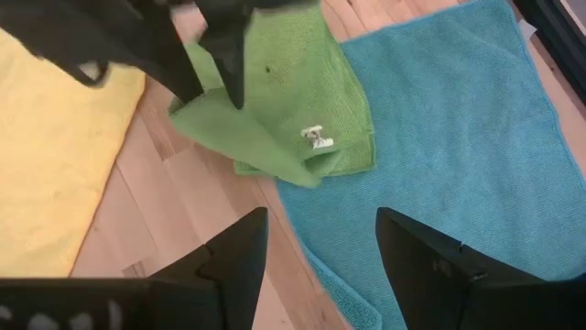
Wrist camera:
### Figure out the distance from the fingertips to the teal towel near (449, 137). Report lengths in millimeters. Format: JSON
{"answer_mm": 240}

